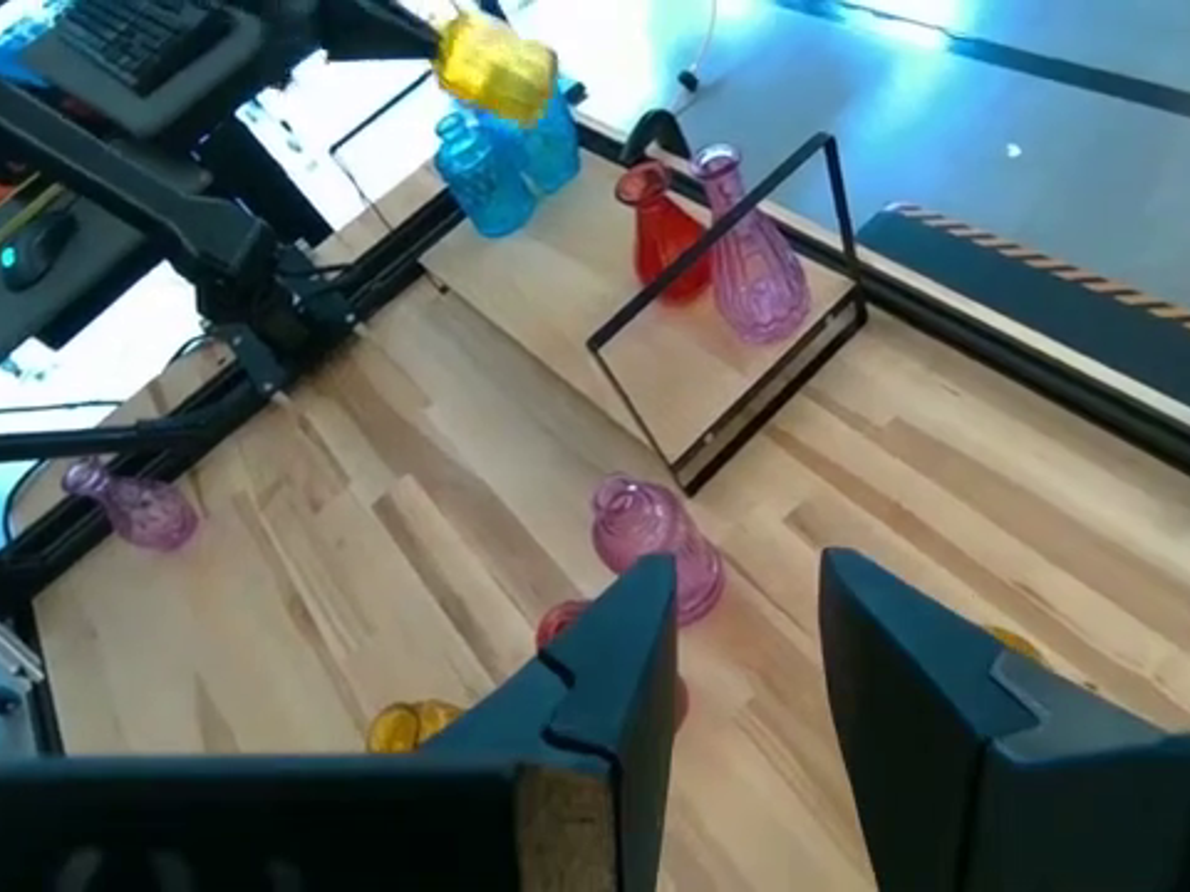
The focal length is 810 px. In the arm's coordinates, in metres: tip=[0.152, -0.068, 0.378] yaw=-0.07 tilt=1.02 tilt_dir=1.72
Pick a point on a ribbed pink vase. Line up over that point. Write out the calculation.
Ribbed pink vase: pixel (643, 524)
Where the gripper would land: below the picture
Offset right in the picture: about -0.134 m
Offset up in the picture: about 0.191 m
Picture right, in the arm's axes = (cos(yaw), sin(yaw)) = (cos(-0.07), sin(-0.07)) = (0.998, -0.070)
Picture up, in the arm's axes = (-sin(yaw), cos(yaw)) = (0.070, 0.998)
Move = offset right * picture right + offset up * picture up = -0.134 * (0.998, -0.070) + 0.191 * (0.070, 0.998) = (-0.120, 0.200) m
New position = tip + move = (0.152, -0.068) + (-0.120, 0.200) = (0.032, 0.132) m
Length of the move = sqrt((-0.120)^2 + 0.200^2) = 0.233 m
Lined up before the move (within 0.02 m)? 0.233 >= 0.02, so no
